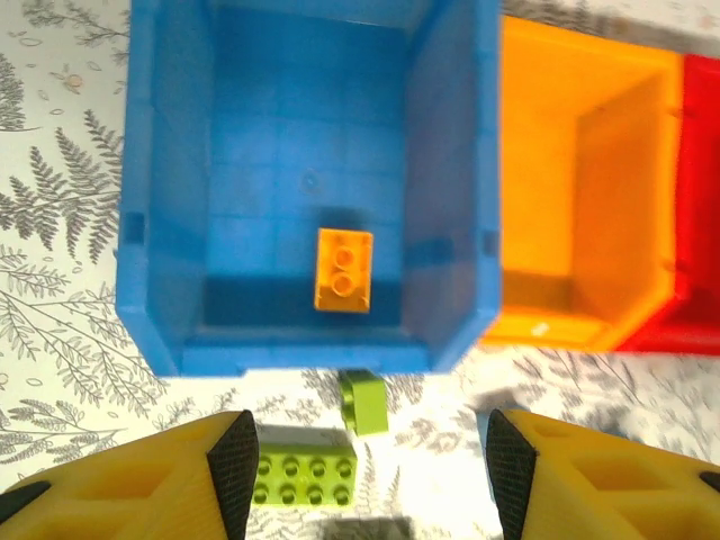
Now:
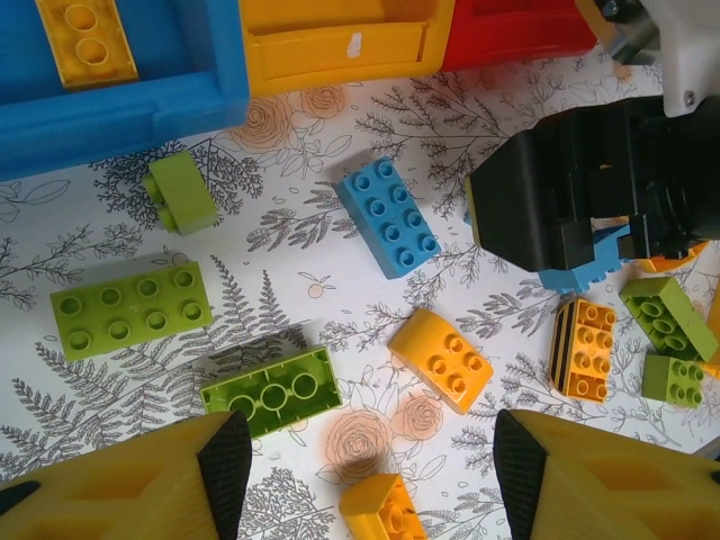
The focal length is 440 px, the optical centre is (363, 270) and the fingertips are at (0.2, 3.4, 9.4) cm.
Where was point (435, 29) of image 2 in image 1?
[614, 333]
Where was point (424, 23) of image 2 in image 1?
[602, 324]
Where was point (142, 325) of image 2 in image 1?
[304, 497]
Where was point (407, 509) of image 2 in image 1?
out of view
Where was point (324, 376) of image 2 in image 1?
out of view
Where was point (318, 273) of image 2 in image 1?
[441, 479]
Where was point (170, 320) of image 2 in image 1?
[324, 499]
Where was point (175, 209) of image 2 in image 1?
[360, 424]
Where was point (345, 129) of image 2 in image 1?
[502, 366]
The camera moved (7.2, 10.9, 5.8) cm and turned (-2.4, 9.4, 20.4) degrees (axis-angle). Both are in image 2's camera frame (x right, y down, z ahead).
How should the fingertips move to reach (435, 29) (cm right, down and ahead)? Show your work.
Match in image 1: (614, 333)
Lens distortion: small
Corrected for the turn = (614, 333) rotated by (2.4, -9.4, -20.4) degrees = (529, 238)
Disparity in y = 238 − 29 = 209 px
Pixels from centre = 238 − 270 = -32 px
Depth = (focal length × move down − pixels from centre × move ahead) / disparity = (440 × 10.9 − (-32) × 5.8) / 209 = (4796 − (-185.6)) / 209 = 4981.6 / 209 = 23.8 cm
Right of the camera = (x − centre x) × depth / focal length = (435 − 363) × 23.8 / 440 = 3.9 cm
Down from the camera = (y − centre y) × depth / focal length = (29 − 270) × 23.8 / 440 = -13.0 cm
From the fingertips = (right, down, depth) − fingertips = (3.9, -13.0, 23.8) − (0.2, 3.4, 9.4) = (3.7, -16.4, 14.4) cm
Would closing now pinch that exact spot? no
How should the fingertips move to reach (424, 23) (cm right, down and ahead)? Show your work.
Match in image 1: (602, 324)
Lens distortion: small
Corrected for the turn = (602, 324) rotated by (2.4, -9.4, -20.4) degrees = (517, 234)
Disparity in y = 234 − 23 = 211 px
Pixels from centre = 234 − 270 = -36 px
Depth = (focal length × move down − pixels from centre × move ahead) / disparity = (440 × 10.9 − (-36) × 5.8) / 211 = (4796 − (-208.8)) / 211 = 5004.8 / 211 = 23.7 cm
Right of the camera ≈ 3.3 cm
Down from the camera ≈ -13.5 cm
From the fingertips = (right, down, depth) − fingertips = (3.3, -13.5, 23.7) − (0.2, 3.4, 9.4) = (3.1, -16.9, 14.3) cm
Would closing now pinch that exact spot? no
